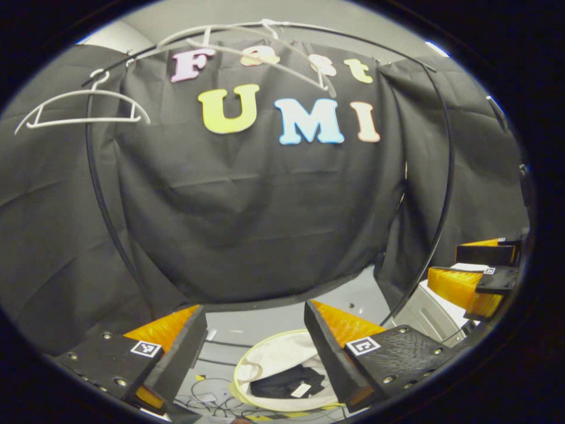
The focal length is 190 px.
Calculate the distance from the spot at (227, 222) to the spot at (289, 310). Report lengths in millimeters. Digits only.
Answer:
785
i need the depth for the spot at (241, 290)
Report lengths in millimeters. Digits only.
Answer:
1041
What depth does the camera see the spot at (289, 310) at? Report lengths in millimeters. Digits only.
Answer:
1099
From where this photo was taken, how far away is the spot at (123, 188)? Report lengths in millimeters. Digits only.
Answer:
705
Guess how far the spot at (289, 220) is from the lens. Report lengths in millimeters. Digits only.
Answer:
906
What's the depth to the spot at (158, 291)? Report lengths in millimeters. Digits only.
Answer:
857
